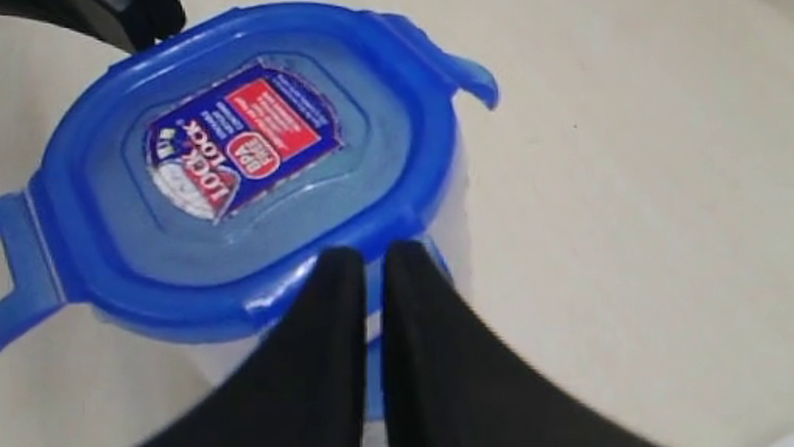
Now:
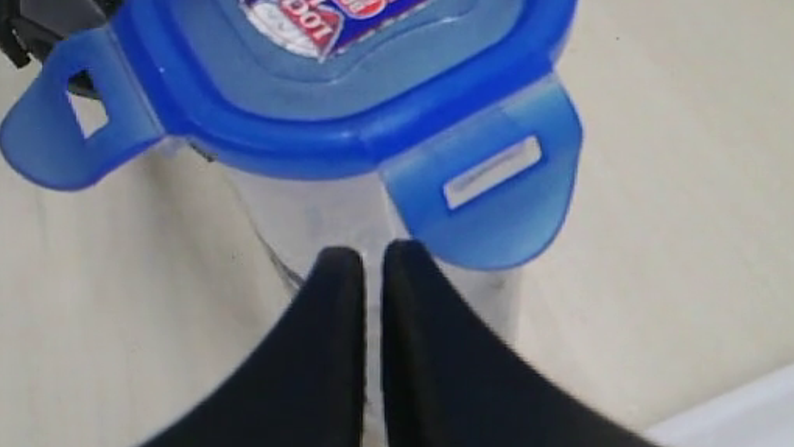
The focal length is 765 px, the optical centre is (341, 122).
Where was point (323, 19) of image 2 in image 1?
[221, 180]
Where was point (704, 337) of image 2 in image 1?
[660, 431]
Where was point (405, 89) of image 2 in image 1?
[291, 251]
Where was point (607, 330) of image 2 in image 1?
hidden
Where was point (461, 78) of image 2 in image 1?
[343, 240]
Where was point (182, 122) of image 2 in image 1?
[83, 291]
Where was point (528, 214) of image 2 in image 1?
hidden
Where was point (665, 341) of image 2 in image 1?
hidden
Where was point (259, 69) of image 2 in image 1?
[160, 232]
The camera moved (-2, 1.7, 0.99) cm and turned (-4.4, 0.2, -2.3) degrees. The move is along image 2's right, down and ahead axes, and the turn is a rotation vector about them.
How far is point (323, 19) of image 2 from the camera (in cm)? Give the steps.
Match in image 1: (221, 180)
Lens distortion: small
With the camera's turn undone = (221, 180) rotated by (4.4, -0.2, 2.3) degrees = (218, 116)
Shift in x = 218 − 323 = -105 px
Pixels from centre = 218 − 341 = -123 px
Depth = (focal length × move right − pixels from centre × move ahead) ÷ shift = (765 × (-2) − (-123) × 0.99) ÷ (-105) = (-1530 − (-121.77)) ÷ (-105) = -1408.23 ÷ (-105) = 13.4 cm
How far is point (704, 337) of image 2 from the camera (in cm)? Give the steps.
Match in image 1: (660, 431)
Lens distortion: small
With the camera's turn undone = (660, 431) rotated by (4.4, -0.2, 2.3) degrees = (637, 376)
Shift in x = 637 − 704 = -67 px
Pixels from centre = 637 − 341 = 296 px
Depth = (focal length × move right − pixels from centre × move ahead) ÷ shift = (765 × (-2) − 296 × 0.99) ÷ (-67) = (-1530 − 293.04) ÷ (-67) = -1823.04 ÷ (-67) = 27.2 cm
